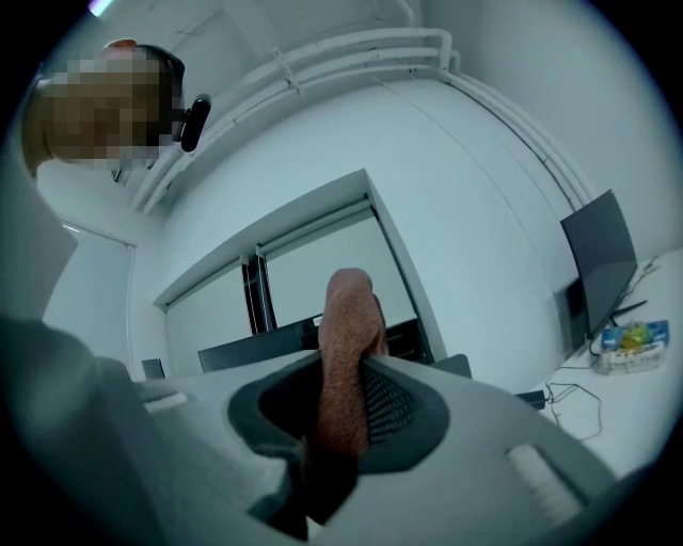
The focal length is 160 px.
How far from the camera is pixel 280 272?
887mm

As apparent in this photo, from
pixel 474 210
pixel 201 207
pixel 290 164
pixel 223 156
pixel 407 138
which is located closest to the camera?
pixel 474 210

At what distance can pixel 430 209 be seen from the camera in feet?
1.784

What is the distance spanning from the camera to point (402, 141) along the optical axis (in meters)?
0.653

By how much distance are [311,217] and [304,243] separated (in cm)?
15.3

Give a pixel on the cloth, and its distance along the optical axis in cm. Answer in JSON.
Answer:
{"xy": [348, 364], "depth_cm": 9.5}

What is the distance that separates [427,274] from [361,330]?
1.559 feet

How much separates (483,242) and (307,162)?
89.9 centimetres

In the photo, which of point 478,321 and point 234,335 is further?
point 234,335

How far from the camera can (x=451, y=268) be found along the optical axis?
0.481 metres

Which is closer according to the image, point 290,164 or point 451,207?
point 451,207

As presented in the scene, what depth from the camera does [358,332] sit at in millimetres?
101

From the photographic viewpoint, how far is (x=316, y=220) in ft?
2.835

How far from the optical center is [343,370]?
9.4 centimetres

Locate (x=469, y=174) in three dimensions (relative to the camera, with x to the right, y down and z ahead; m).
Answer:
(0.560, -0.434, 0.542)

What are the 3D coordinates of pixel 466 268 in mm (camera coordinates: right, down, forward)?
(421, -12, 469)

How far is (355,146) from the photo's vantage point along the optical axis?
707 mm

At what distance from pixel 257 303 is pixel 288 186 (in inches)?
27.46
